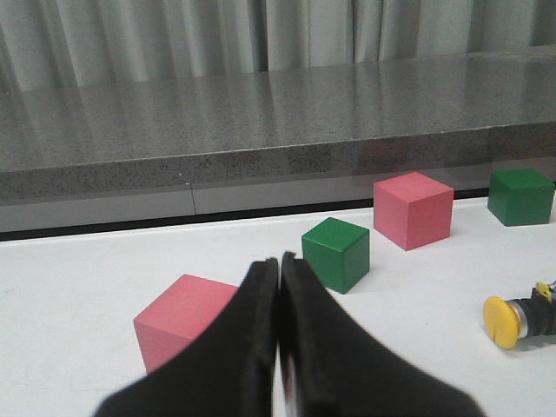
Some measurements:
please estimate depth for point [441, 226]
[cm]
=> About 45.9 cm.
Estimate depth: point [79, 364]. [cm]
=> About 35.4 cm.
Verify: point [202, 228] has smaller depth from the camera than point [245, 312].
=> No.
Would you say point [393, 14] or point [456, 313] is farther from the camera?
=> Point [393, 14].
Give me the range from the camera to point [368, 310]. [cm]
=> About 38.0 cm.
